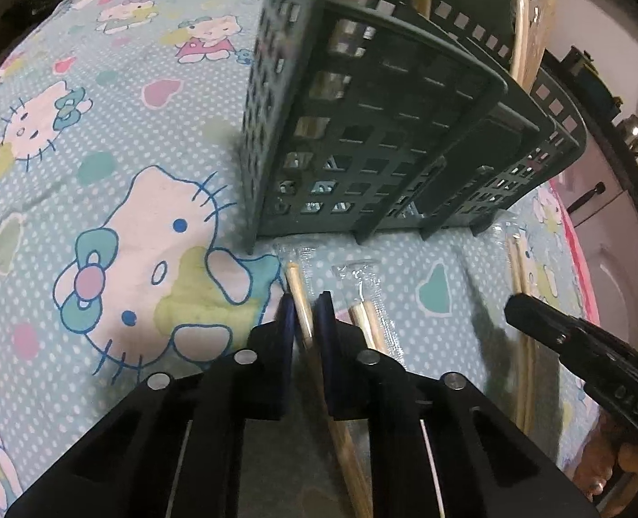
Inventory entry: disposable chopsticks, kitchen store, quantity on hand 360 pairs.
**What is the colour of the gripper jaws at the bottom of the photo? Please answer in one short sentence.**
The gripper jaws are black.

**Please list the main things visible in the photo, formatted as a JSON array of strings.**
["slotted plastic basket", "patterned tablecloth", "wooden chopsticks", "black gripper jaws", "clear plastic wrappers"]

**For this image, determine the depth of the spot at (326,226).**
0.129 meters.

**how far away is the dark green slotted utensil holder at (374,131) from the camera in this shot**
0.075 meters.

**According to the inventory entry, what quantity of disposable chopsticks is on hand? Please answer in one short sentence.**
The quantity on hand is 360 pairs.

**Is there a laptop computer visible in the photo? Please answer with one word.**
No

